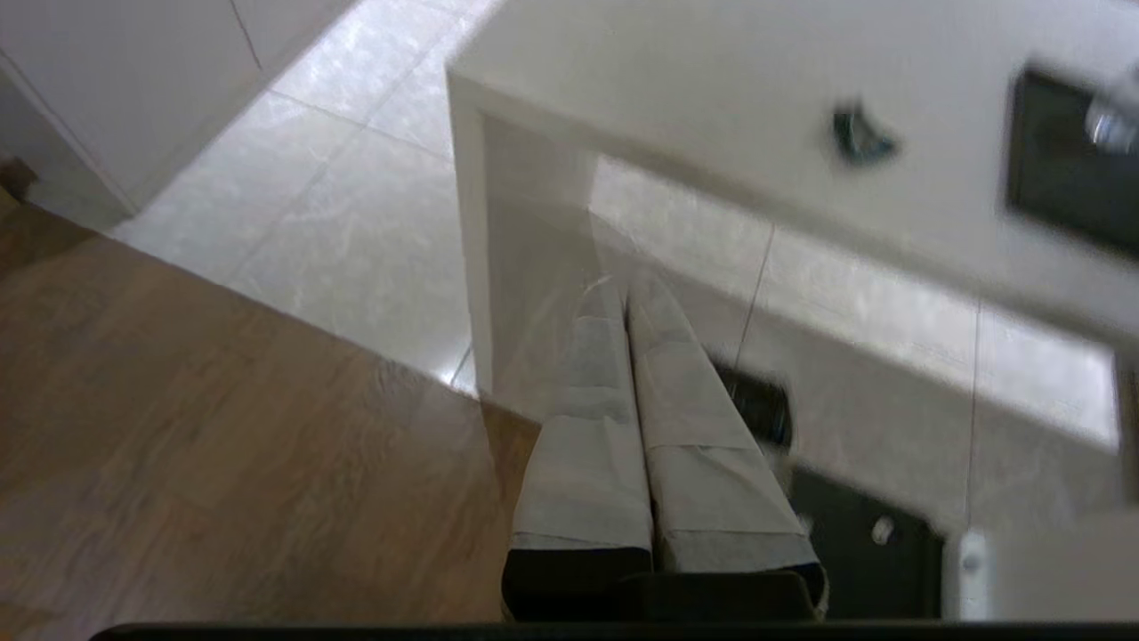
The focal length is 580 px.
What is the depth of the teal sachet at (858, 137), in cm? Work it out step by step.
Real size ≈ 7.5 cm
Opposite edges: (834, 108), (879, 161)
Size in pixels = √((879 − 834)² + (161 − 108)²) = 70 px
Distance from the camera = focal length × real size / size in pixels = 580 × 7.5 / 70 = 62.1 cm
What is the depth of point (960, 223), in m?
0.561
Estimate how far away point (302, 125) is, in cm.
170.0
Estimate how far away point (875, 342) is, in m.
1.500
